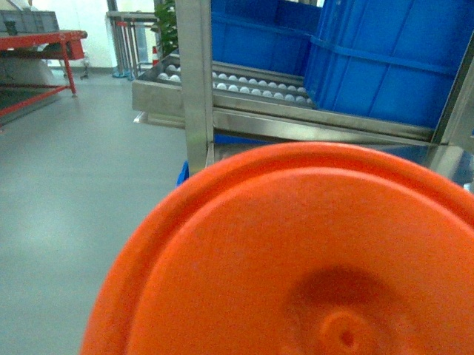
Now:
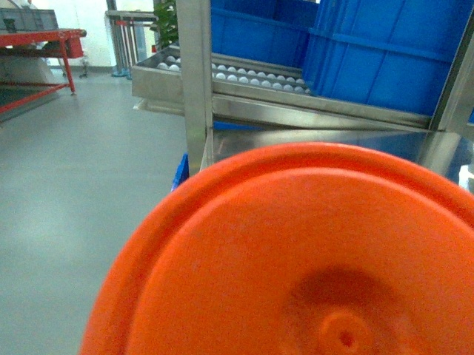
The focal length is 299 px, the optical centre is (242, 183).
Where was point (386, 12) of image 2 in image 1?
[389, 26]
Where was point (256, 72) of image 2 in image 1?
[257, 81]
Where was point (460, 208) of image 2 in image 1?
on the gripper
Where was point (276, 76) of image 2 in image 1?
[277, 84]
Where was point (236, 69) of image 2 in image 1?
[237, 77]
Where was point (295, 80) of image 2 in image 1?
[296, 88]
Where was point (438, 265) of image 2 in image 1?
moved
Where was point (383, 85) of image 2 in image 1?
[385, 97]
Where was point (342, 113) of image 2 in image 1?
[344, 126]
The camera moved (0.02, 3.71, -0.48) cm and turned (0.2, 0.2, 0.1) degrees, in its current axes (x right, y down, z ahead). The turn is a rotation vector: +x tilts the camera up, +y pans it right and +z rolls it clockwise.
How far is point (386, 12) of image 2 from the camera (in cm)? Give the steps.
In image 1: (389, 26)
Lens distortion: small
Corrected for the turn = (389, 26) rotated by (-0.2, -0.2, -0.1) degrees = (387, 27)
Disparity in y = 27 - 12 = 15 px
Pixels from centre = 27 - 183 = -156 px
Depth = (focal length * move down - pixels from centre * move ahead) / disparity = (299 * 3.71 - (-156) * (-0.48)) / 15 = (1109.29 - 74.88) / 15 = 1034.41 / 15 = 69.0 cm
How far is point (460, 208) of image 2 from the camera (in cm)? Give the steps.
In image 1: it moves with the camera, so can't triangulate
Estimated depth ≈ 8.3 cm
